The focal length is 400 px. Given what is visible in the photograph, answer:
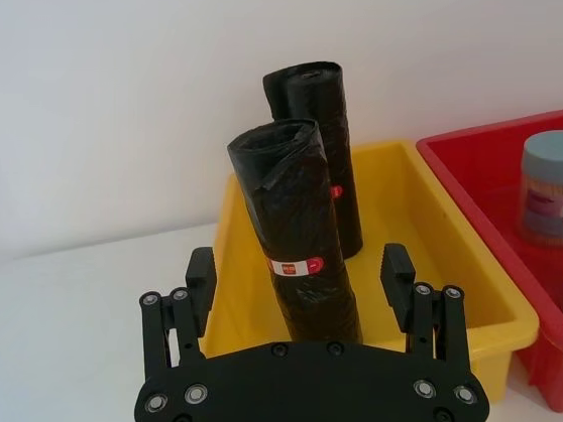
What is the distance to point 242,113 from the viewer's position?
38.7cm

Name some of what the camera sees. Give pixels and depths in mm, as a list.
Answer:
- garbage bag (297, 207): 198 mm
- yellow bin (449, 257): 281 mm

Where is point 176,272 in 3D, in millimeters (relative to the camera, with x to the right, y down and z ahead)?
(-104, 60, 392)

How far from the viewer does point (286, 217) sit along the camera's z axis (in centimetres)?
19.9

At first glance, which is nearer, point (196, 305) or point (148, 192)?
point (196, 305)

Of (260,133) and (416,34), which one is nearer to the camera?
(260,133)

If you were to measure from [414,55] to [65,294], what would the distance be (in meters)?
0.41

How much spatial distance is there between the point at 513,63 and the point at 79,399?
18.54 inches

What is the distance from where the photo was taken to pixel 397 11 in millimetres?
345

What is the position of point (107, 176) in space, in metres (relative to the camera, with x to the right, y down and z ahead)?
(-0.182, -0.036, 0.415)

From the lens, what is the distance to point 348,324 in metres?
0.25

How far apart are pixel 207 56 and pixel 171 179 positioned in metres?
0.14

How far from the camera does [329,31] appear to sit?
0.35m

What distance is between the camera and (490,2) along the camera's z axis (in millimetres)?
342

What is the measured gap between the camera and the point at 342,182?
294 millimetres

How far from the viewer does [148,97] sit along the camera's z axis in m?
0.38

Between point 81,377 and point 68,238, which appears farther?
point 68,238

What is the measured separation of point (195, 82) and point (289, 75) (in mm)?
139
